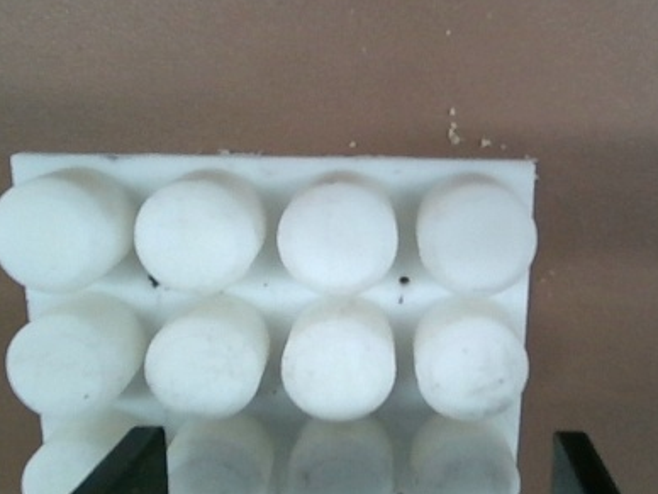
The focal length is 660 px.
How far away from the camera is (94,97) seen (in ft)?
0.541

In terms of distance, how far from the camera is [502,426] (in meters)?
0.174

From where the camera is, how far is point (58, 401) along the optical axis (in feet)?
0.539

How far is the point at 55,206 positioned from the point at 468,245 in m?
0.092

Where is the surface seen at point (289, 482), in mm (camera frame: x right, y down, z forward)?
(-10, 60, 173)

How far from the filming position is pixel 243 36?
6.22 inches

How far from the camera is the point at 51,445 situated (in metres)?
0.174

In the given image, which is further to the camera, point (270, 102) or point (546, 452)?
point (546, 452)

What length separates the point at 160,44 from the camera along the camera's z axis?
16.0cm

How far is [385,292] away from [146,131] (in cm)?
7.2

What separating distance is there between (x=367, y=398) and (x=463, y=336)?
0.027 m

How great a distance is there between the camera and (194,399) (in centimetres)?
16.2

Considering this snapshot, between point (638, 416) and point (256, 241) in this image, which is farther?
point (638, 416)

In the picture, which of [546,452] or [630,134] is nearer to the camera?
[630,134]

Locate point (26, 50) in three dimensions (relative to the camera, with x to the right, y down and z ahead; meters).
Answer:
(-0.072, -0.047, 0.163)

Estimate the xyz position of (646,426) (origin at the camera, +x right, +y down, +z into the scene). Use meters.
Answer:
(0.090, 0.051, 0.179)

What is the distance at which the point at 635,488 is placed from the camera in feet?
0.605

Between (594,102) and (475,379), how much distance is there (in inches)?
2.92

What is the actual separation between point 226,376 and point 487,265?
2.63 inches

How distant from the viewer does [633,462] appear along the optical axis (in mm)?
182

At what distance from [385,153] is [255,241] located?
0.039 m
